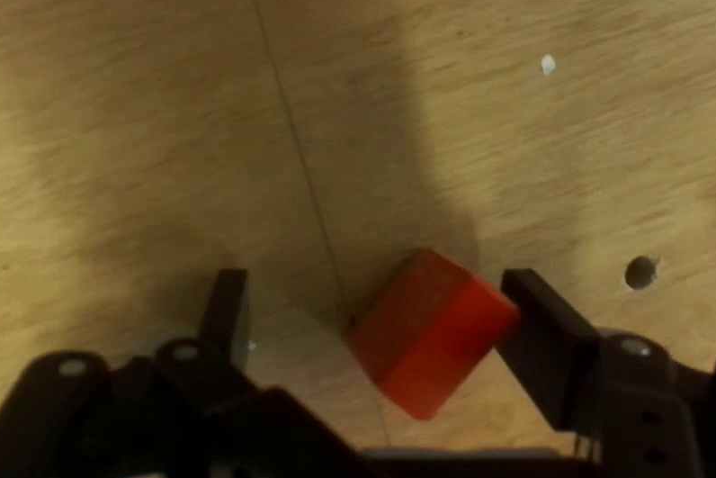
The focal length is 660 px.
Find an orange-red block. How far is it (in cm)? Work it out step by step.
Position in the image: (439, 317)
Edges: (378, 386), (477, 276)
Size in pixels = sqrt((477 - 378)^2 + (386 - 276)^2) = 148 px
Real size ≈ 3.2 cm
Depth = focal length * real size / size in pixels = 660 * 3.2 / 148 = 14.3 cm
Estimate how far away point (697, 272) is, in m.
0.183
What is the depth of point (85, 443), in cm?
9.8
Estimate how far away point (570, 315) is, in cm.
13.8
